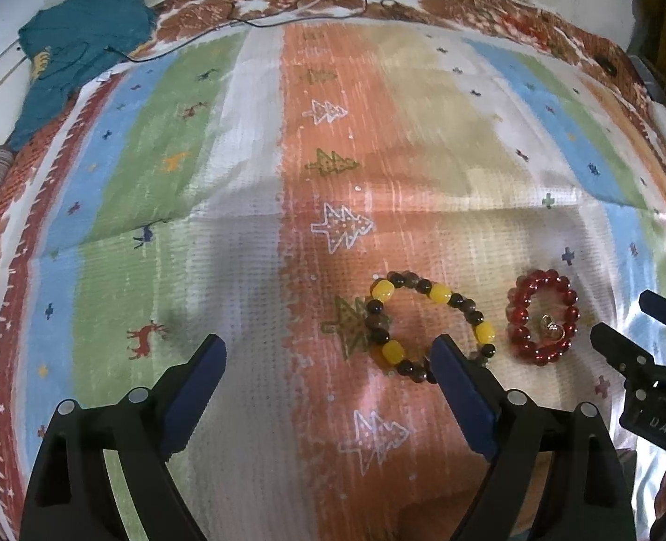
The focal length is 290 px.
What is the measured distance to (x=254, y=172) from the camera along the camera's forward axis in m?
0.211

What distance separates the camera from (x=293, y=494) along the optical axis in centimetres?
12.0

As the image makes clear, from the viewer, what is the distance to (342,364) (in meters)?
0.156

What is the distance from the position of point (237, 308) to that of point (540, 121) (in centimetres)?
40.0

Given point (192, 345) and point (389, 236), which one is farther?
point (389, 236)

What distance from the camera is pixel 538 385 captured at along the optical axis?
0.492 feet

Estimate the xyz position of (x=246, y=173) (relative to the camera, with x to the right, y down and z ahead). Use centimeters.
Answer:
(-6.8, -7.6, 21.0)

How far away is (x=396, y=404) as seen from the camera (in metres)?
0.149

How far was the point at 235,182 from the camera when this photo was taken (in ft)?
0.674

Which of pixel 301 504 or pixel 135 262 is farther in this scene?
pixel 135 262

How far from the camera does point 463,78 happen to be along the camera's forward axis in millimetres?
283

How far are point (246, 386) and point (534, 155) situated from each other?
329mm

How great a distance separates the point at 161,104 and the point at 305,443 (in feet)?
1.236

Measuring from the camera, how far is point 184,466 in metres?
0.124

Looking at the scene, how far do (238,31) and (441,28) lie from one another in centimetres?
37.5

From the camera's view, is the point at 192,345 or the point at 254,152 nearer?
the point at 192,345

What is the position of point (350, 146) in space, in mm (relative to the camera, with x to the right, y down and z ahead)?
(15, -104, 226)
